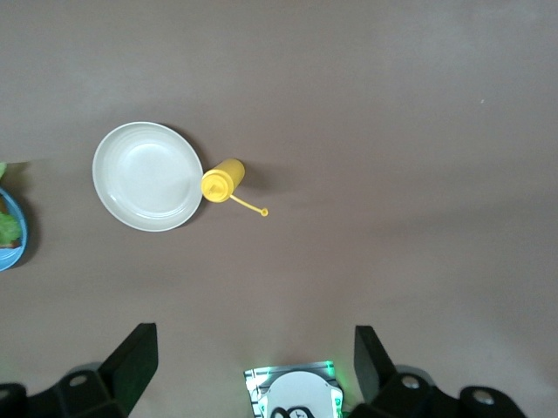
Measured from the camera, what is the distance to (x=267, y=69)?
559 millimetres

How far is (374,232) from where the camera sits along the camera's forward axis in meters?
0.638

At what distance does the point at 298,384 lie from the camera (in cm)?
70.2

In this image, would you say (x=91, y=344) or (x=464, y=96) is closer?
(x=464, y=96)

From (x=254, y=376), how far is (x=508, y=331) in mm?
547

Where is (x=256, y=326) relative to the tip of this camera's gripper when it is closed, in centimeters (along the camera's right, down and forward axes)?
(-4.0, 18.5, 54.2)

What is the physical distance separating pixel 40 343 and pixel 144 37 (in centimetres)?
67.6

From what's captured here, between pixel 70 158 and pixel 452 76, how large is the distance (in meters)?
0.685

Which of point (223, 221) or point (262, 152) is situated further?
point (223, 221)

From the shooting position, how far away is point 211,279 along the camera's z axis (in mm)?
675

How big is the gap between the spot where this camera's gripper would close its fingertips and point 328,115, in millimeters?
479

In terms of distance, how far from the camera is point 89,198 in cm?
63.3

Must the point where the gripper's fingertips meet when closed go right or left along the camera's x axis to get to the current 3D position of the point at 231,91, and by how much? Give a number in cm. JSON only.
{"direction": "left", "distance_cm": 7.3}

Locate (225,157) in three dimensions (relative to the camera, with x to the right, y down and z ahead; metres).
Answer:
(-0.099, -0.095, 0.603)

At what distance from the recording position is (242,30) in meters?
0.543

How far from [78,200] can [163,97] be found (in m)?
0.261

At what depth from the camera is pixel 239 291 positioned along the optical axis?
0.681 meters

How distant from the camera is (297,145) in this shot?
0.594m

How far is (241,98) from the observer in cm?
57.4

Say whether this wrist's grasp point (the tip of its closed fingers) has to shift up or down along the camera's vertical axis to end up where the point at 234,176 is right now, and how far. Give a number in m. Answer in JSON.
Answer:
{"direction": "up", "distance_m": 0.111}

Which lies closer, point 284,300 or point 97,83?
point 97,83

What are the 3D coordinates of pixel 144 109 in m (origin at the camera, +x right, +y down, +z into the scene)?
(-0.237, -0.176, 0.583)

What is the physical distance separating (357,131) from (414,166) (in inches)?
4.76

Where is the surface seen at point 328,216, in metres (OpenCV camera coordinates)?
(0.088, 0.011, 0.630)

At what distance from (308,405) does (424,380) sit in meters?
0.642

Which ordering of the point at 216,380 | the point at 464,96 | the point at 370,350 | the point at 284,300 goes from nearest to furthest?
the point at 370,350 → the point at 464,96 → the point at 284,300 → the point at 216,380

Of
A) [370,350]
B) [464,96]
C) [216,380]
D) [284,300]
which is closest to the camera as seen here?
[370,350]
